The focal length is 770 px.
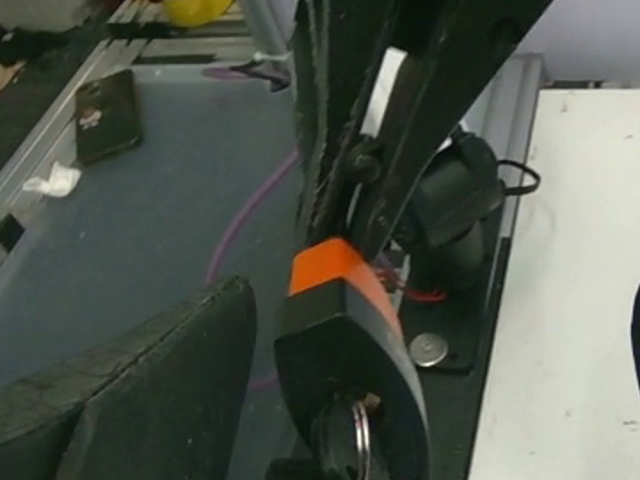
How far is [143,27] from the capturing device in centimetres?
105.4

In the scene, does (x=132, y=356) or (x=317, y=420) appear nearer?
(x=132, y=356)

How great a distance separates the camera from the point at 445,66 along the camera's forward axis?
17.4cm

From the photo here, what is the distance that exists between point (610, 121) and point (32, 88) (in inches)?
87.20

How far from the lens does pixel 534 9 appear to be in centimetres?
16.5

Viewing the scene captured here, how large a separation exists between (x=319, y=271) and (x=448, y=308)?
1.528ft

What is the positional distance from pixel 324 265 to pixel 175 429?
6.9cm

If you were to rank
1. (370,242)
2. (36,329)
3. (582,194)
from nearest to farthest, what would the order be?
(370,242) < (582,194) < (36,329)

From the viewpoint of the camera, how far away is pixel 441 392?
586 millimetres

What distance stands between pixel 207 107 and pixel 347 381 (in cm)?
78.4

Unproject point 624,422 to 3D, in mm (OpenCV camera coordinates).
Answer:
(217, 131, 527)

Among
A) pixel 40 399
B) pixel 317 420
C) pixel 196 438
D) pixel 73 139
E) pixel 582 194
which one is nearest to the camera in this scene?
pixel 40 399

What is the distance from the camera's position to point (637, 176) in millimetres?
661

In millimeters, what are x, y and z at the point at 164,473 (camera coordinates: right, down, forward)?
(-20, 31, 110)

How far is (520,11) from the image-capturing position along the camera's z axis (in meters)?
0.166

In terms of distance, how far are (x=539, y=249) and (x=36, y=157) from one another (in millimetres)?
583

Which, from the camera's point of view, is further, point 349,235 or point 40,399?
point 349,235

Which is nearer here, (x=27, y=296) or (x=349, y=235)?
(x=349, y=235)

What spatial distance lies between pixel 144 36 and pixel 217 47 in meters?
0.125

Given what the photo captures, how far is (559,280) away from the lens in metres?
0.621

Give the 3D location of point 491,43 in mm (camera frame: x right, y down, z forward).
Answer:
(39, -45, 172)

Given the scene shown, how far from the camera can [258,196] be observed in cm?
78.4

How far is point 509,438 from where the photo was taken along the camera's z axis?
0.550m
